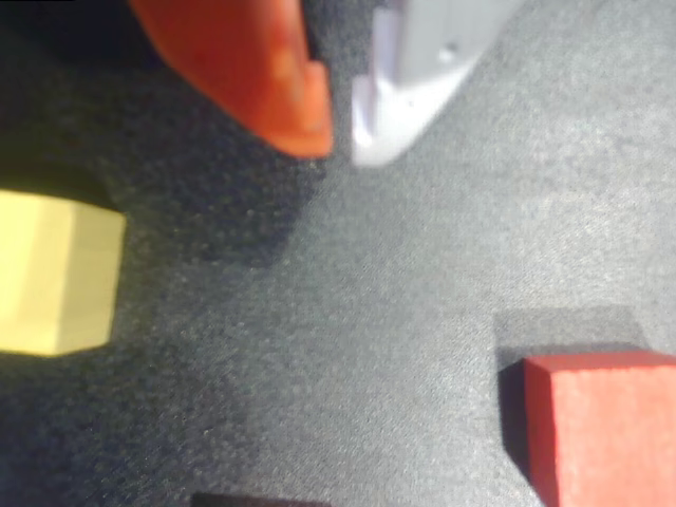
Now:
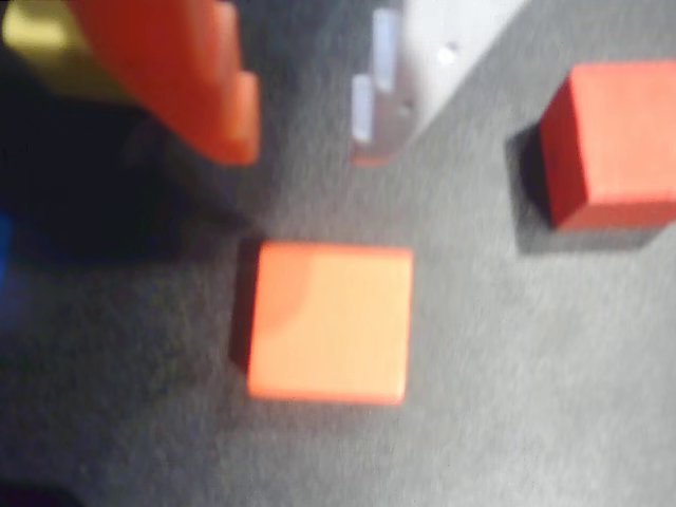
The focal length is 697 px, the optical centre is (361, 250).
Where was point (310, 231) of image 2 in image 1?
[265, 491]
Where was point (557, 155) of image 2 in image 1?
[539, 436]
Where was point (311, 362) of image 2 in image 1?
out of view
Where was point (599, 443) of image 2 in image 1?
out of view
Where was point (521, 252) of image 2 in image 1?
out of view
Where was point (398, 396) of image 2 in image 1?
out of view
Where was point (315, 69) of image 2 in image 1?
[268, 296]
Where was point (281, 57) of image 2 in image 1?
[230, 280]
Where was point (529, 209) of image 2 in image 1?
[509, 467]
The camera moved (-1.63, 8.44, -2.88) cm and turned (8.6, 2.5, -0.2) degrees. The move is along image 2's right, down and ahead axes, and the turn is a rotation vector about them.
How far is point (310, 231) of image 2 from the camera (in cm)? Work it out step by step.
Same point in image 1: (265, 491)
Lens distortion: small
With the camera's turn undone = (265, 491) rotated by (-8.6, -2.5, 0.2) degrees = (225, 617)
Disparity in y = 617 - 231 = 386 px
Pixels from centre = 617 - 250 = 367 px
Depth = (focal length * move down - pixels from centre * move ahead) / disparity = (697 * 8.44 - 367 * (-2.88)) / 386 = (5882.68 - (-1056.96)) / 386 = 6939.64 / 386 = 18.0 cm
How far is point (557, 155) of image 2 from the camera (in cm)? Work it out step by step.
Same point in image 1: (539, 436)
Lens distortion: small
With the camera's turn undone = (539, 436) rotated by (-8.6, -2.5, 0.2) degrees = (515, 552)
Disparity in y = 552 - 155 = 397 px
Pixels from centre = 552 - 250 = 302 px
Depth = (focal length * move down - pixels from centre * move ahead) / disparity = (697 * 8.44 - 302 * (-2.88)) / 397 = (5882.68 - (-869.76)) / 397 = 6752.44 / 397 = 17.0 cm
